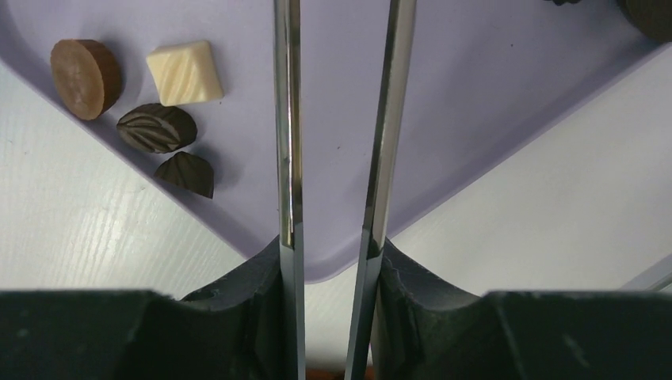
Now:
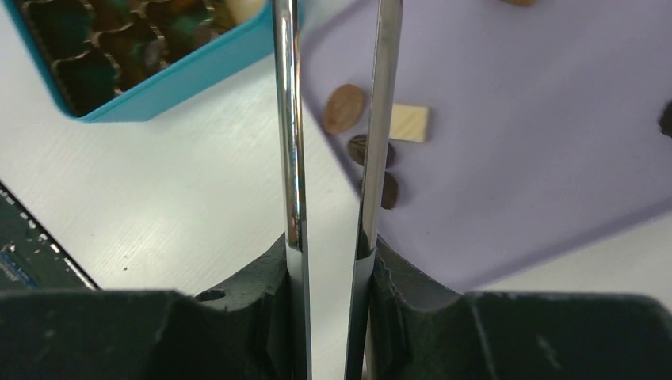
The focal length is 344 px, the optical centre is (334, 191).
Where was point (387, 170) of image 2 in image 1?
[194, 146]
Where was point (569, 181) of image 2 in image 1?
[428, 104]
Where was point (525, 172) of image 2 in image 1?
[368, 105]
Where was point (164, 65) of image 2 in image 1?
out of view
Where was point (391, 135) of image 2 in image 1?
[162, 103]
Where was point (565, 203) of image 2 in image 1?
[430, 134]
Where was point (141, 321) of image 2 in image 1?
on the gripper
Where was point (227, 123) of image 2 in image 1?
out of view
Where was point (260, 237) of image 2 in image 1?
[94, 258]
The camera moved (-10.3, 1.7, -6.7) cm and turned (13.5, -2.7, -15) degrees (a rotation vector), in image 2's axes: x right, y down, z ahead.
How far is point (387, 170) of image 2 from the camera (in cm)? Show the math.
Match in image 1: (194, 146)
Lens distortion: small
Corrected for the turn = (194, 146) rotated by (-13.5, 2.7, 15) degrees = (220, 195)
Shift in x = 220 - 387 = -167 px
Pixels from centre = 220 - 334 = -114 px
Depth = (focal length * move right - pixels from centre * move ahead) / shift = (344 * (-10.3) - (-114) * (-6.7)) / (-167) = (-3543.2 - 763.8) / (-167) = -4307 / (-167) = 25.8 cm
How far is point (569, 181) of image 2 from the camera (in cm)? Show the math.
Match in image 1: (428, 104)
Lens distortion: small
Corrected for the turn = (428, 104) rotated by (-13.5, 2.7, 15) degrees = (452, 214)
Shift in x = 452 - 569 = -117 px
Pixels from centre = 452 - 334 = 118 px
Depth = (focal length * move right - pixels from centre * move ahead) / shift = (344 * (-10.3) - 118 * (-6.7)) / (-117) = (-3543.2 - (-790.6)) / (-117) = -2752.6 / (-117) = 23.5 cm
